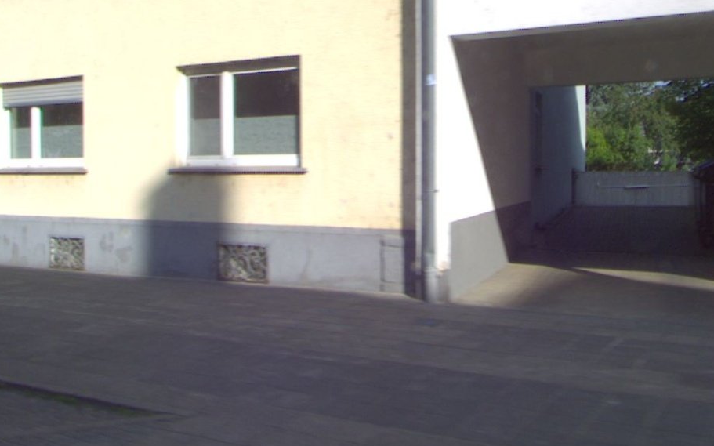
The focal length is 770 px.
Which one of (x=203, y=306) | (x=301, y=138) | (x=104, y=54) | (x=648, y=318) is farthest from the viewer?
(x=104, y=54)

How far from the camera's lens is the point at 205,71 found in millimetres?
9905

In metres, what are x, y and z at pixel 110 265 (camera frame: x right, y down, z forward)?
(-3.43, 0.56, 10.78)

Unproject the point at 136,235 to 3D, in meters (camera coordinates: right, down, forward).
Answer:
(-2.99, 0.16, 10.49)

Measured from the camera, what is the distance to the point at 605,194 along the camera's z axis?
30721 millimetres

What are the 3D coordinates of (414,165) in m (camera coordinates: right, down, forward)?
(0.63, -0.60, 8.34)

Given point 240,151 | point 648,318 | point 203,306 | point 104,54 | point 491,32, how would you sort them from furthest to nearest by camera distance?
point 104,54 → point 240,151 → point 203,306 → point 491,32 → point 648,318

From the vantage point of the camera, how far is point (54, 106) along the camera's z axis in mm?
13616

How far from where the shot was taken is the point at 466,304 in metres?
7.81

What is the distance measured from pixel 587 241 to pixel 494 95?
222 inches

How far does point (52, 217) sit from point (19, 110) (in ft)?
9.06

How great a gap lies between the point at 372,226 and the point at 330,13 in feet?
7.83

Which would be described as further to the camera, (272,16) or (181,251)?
(181,251)

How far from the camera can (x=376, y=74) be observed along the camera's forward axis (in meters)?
8.48

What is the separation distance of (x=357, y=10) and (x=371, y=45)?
414 millimetres

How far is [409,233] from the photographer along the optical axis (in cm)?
840

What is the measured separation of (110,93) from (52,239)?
7.71 feet

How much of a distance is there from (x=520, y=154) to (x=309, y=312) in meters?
5.68

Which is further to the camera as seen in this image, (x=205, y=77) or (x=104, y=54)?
(x=104, y=54)

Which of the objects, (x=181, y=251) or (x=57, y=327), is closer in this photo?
(x=57, y=327)

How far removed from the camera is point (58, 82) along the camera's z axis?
11.3 m

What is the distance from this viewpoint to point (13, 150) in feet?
39.9

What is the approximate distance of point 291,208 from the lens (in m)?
9.18
